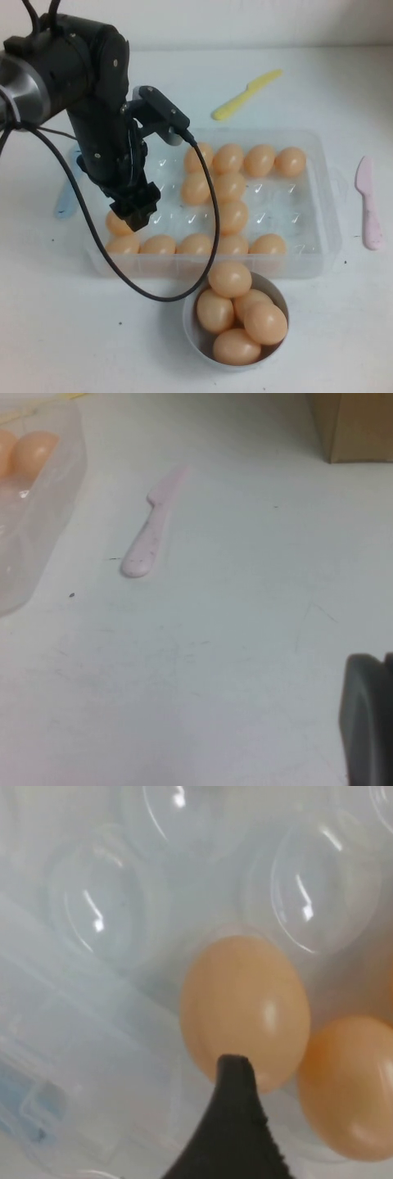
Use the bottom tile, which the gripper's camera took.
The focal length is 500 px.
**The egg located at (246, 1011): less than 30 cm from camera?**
yes

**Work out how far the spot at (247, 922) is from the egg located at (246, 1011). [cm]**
5.0 cm or so.

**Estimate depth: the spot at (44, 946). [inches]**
About 7.8 in from the camera.

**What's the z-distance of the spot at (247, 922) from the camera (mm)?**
Roughly 191 mm from the viewpoint.

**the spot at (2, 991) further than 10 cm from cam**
yes

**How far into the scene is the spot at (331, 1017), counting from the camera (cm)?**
Somewhere near 19.8 cm.

